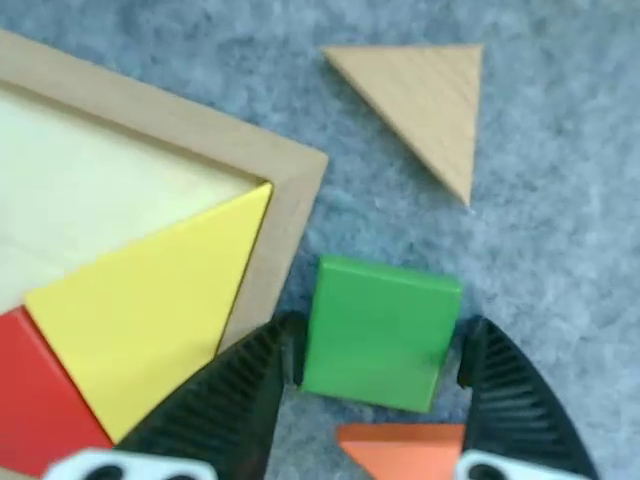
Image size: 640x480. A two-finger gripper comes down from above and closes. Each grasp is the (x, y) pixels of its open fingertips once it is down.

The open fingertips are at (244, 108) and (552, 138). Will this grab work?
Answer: No

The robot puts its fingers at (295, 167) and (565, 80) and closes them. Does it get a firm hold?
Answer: No

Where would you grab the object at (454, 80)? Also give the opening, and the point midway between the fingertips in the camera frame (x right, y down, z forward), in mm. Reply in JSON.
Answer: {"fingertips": [[356, 166], [508, 14]], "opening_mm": 46, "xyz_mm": [22, -33, 102]}

